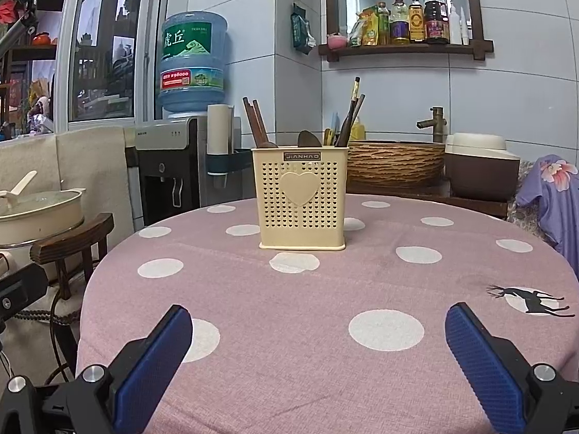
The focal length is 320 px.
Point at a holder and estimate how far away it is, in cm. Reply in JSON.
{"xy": [301, 198], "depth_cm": 46.1}
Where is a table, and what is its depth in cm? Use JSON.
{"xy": [369, 348], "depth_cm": 25.3}
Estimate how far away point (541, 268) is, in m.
0.376
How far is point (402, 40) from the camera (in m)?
1.127
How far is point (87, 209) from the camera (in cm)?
91.2
